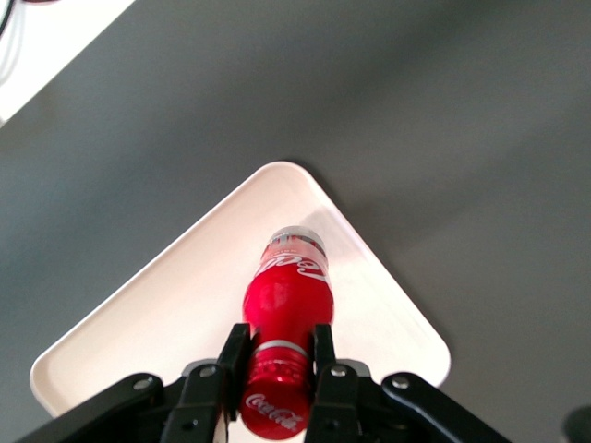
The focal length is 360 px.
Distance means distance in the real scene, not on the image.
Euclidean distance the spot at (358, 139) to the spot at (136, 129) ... 208 millimetres
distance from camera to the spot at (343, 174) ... 326 millimetres
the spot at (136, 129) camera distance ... 334 millimetres
